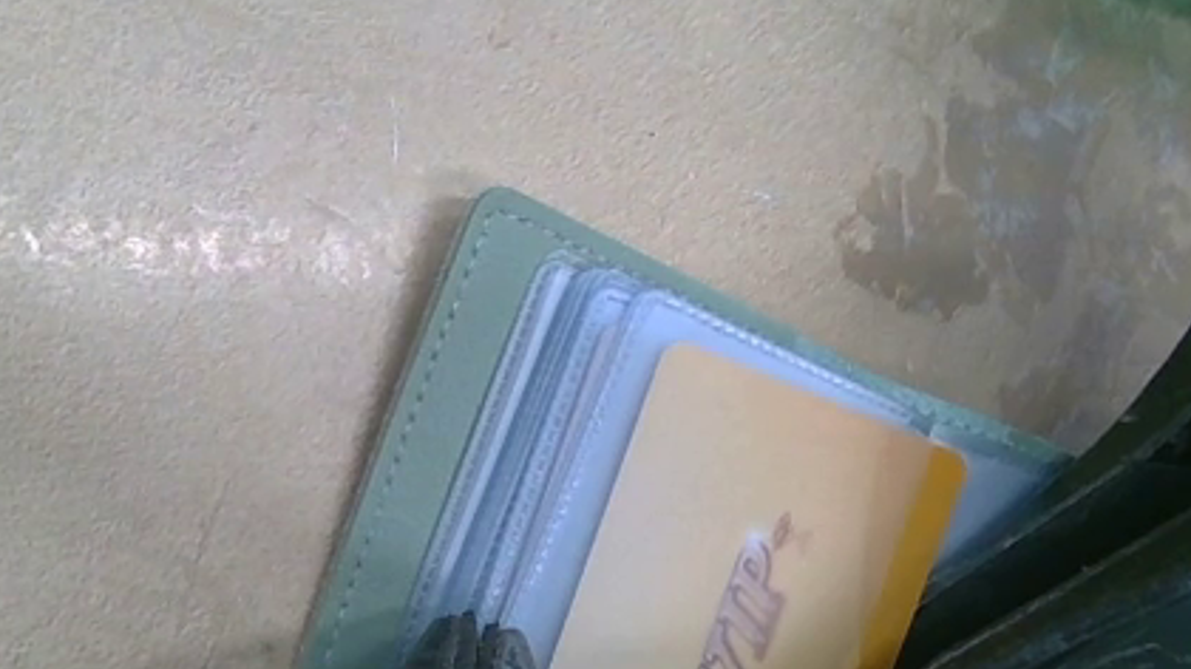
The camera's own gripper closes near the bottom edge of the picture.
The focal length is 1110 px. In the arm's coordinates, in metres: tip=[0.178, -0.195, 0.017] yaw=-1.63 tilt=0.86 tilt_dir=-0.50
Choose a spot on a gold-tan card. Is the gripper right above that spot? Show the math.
Gold-tan card: pixel (775, 523)
Where the gripper would land: (443, 632)
Offset right in the image ≈ 0.045 m
Offset up in the image ≈ 0.016 m
Image right, in the arm's axes = (cos(yaw), sin(yaw)) = (cos(-1.63), sin(-1.63)) = (-0.059, -0.998)
Image up, in the arm's axes = (-sin(yaw), cos(yaw)) = (0.998, -0.059)
Move = offset right × image right + offset up × image up = 0.045 × (-0.059, -0.998) + 0.016 × (0.998, -0.059) = (0.013, -0.046) m
Goal = tip + move = (0.178, -0.195) + (0.013, -0.046) = (0.191, -0.241) m
Length of the move = √(0.013² + (-0.046)²) = 0.048 m
Lined up (within 0.02 m)? 0.048 ≥ 0.02, so no
